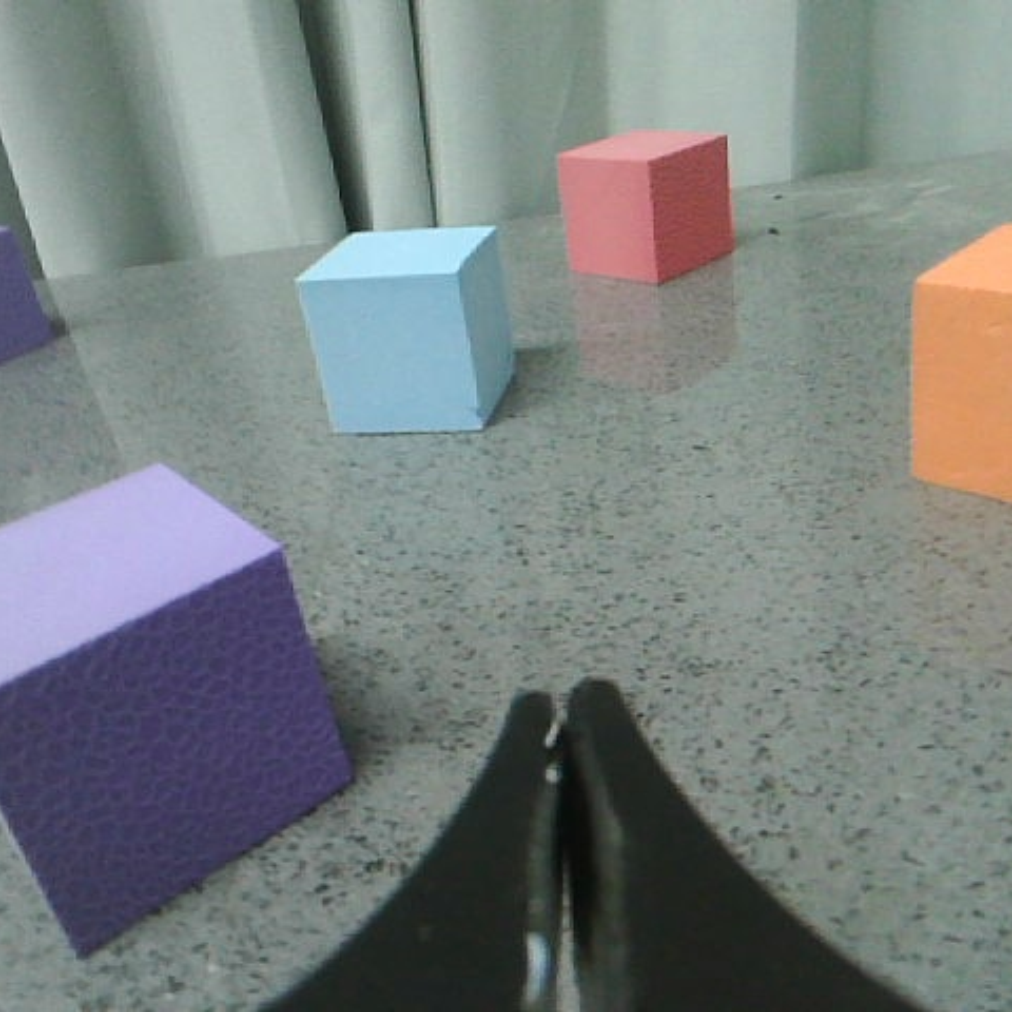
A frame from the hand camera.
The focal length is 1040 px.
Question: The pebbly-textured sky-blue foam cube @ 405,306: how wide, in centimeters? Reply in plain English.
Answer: The breadth of the pebbly-textured sky-blue foam cube @ 405,306 is about 8.0 cm.

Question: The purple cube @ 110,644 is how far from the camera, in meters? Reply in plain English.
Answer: In camera coordinates, the purple cube @ 110,644 has a depth of 0.183 m.

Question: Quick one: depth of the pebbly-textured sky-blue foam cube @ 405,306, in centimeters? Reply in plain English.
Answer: The distance from the camera to the pebbly-textured sky-blue foam cube @ 405,306 is 36.6 cm.

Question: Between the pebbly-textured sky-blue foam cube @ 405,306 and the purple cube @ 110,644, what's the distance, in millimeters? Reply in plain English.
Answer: Measured in 3D, the distance from the pebbly-textured sky-blue foam cube @ 405,306 to the purple cube @ 110,644 is 206 mm.

